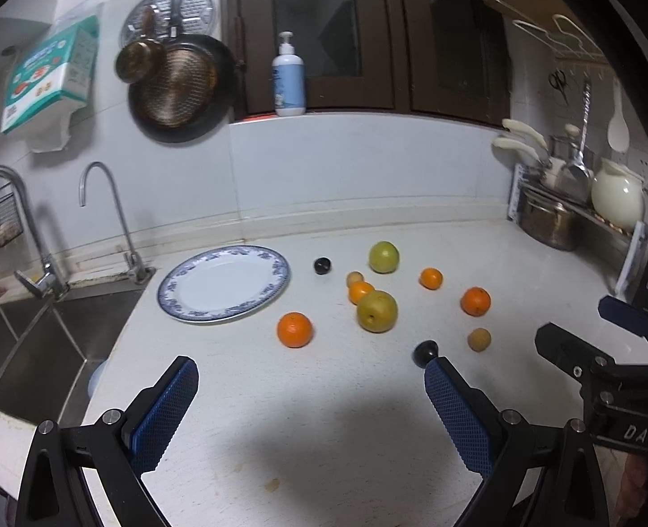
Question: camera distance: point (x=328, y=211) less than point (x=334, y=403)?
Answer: No

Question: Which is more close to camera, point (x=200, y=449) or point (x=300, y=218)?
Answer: point (x=200, y=449)

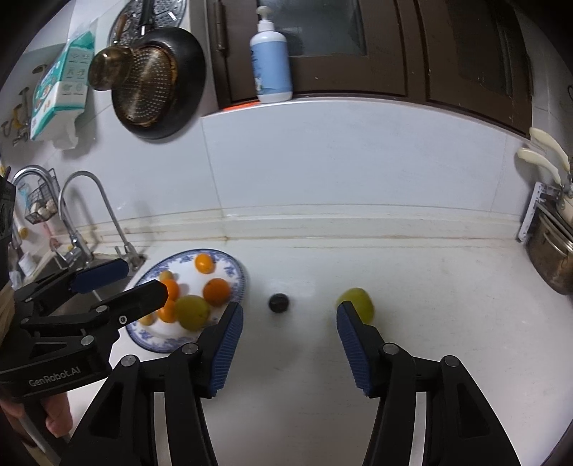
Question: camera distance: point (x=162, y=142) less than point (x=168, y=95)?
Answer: No

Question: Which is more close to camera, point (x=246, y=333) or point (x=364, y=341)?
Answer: point (x=364, y=341)

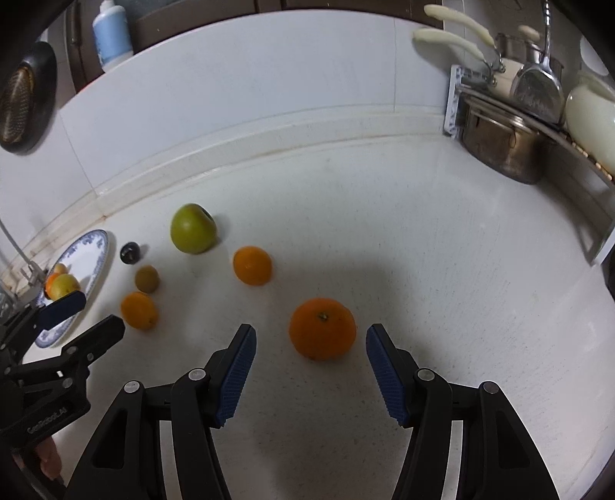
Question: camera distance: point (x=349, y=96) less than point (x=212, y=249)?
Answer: No

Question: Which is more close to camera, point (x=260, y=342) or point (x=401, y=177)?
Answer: point (x=260, y=342)

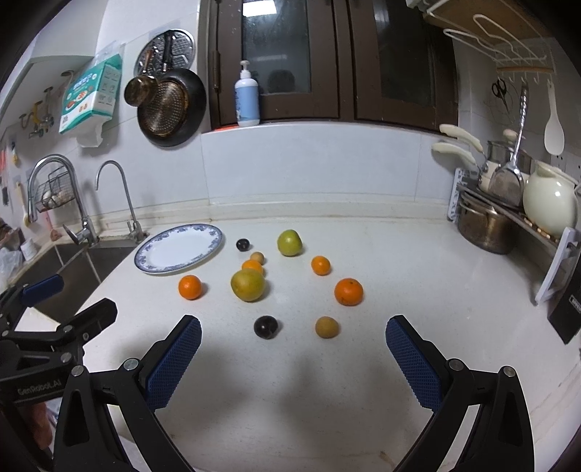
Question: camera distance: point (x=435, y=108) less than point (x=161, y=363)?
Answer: No

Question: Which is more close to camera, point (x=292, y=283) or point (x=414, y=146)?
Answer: point (x=292, y=283)

